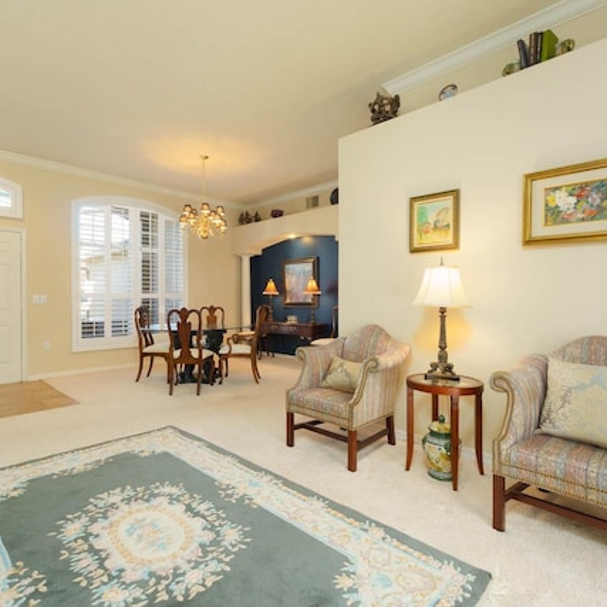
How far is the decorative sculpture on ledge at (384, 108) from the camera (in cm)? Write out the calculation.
Edge pixels: (378, 91), (378, 124)
Actual span ≈ 28.4 cm
Span in pixels = 124 − 91 = 33 px
Focal length ≈ 400 px
Depth = focal length × actual span / span in pixels = 400 × 28.4 / 33 = 344.2 cm
